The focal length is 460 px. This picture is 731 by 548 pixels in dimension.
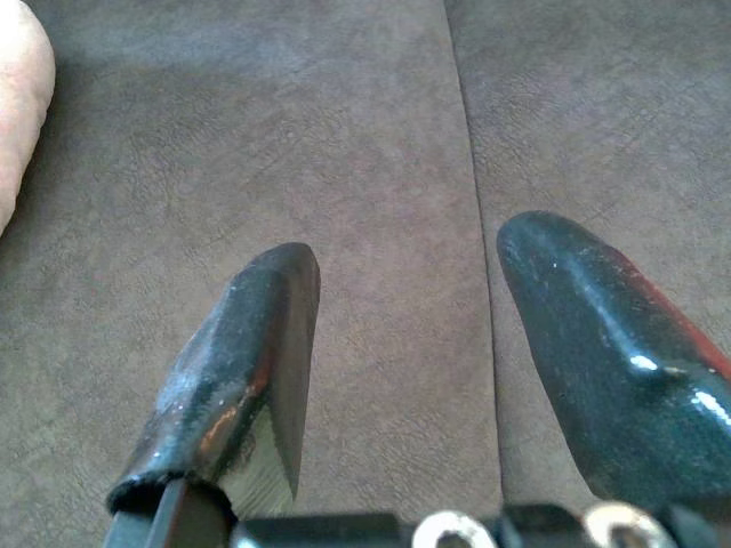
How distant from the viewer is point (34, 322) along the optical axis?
266mm

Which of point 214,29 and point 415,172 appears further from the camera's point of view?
point 214,29

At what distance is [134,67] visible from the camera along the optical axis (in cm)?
33.8

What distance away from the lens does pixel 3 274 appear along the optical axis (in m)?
0.278

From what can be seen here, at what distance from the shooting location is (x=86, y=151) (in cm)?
30.8

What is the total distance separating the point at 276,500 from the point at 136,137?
0.306m

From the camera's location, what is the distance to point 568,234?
7.9cm

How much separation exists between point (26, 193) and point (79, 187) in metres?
0.038

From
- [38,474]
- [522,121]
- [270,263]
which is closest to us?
[270,263]

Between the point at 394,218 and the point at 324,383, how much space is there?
0.358 feet

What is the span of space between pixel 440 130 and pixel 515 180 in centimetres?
6.3

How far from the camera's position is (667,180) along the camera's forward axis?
28.4cm

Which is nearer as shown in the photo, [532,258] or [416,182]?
[532,258]

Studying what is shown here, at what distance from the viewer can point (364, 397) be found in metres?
0.260

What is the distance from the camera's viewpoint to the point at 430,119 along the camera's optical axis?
32.3cm

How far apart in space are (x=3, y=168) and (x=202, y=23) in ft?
0.595

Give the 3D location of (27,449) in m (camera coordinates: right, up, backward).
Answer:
(-0.187, -0.103, -0.253)

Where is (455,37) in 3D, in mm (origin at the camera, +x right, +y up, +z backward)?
(72, 181, -362)

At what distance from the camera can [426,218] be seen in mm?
293

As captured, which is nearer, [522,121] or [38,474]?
[38,474]

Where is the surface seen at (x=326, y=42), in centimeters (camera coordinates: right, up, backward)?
(-2.9, 16.8, -34.6)

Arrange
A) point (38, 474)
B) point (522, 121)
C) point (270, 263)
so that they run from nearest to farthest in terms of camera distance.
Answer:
point (270, 263) < point (38, 474) < point (522, 121)

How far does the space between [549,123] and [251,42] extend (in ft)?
0.743
